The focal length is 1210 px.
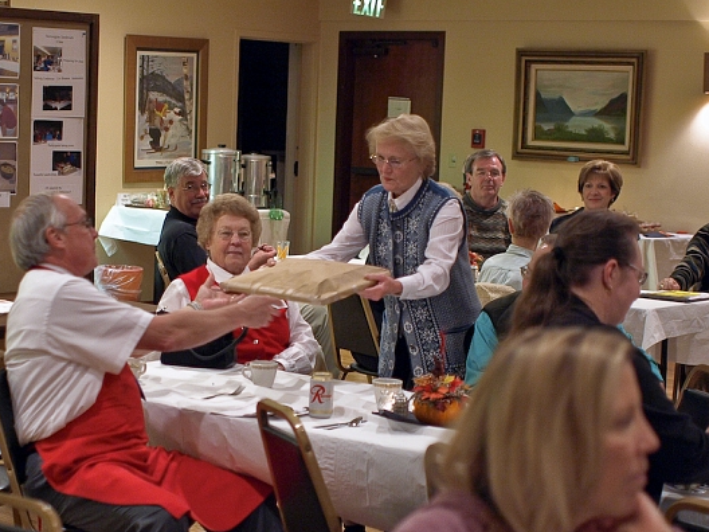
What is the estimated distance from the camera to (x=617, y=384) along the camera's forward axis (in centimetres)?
136

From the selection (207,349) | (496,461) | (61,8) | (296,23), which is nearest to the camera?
(496,461)

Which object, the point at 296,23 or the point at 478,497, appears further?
the point at 296,23

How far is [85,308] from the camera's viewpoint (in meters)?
3.01

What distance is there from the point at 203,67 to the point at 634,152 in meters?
3.59

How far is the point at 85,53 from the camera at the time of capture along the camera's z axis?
17.1 ft

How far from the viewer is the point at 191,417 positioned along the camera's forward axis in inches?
132

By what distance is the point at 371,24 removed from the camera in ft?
35.7

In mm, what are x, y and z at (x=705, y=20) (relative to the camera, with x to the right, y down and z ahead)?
(2628, -1834, 9034)

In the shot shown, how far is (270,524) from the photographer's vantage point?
3.20 m

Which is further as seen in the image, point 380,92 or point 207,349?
point 380,92

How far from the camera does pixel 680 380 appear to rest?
5.86m

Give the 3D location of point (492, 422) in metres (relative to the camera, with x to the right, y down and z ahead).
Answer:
(0.16, 0.18, 1.38)

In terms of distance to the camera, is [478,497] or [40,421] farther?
[40,421]

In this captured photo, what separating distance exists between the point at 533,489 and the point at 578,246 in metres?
1.24

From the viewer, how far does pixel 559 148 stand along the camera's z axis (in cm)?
980

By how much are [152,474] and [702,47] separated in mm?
7046

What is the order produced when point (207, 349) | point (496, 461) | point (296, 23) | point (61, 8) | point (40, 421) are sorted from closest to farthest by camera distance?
point (496, 461)
point (40, 421)
point (207, 349)
point (61, 8)
point (296, 23)

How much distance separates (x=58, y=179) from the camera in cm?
519

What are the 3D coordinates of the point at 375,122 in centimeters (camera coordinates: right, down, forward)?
(19, -131, 1112)

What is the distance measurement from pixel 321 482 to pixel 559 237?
0.76 meters

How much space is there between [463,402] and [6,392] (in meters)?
1.18

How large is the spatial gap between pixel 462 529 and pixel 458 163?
29.7ft
